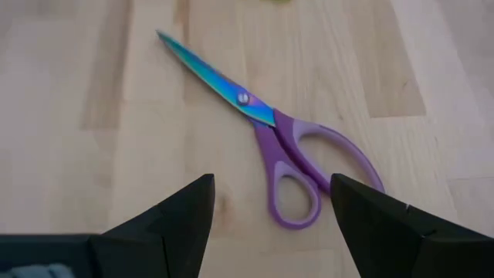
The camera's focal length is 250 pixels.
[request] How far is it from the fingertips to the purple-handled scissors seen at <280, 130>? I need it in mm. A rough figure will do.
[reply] Around 70 mm, I'd say.
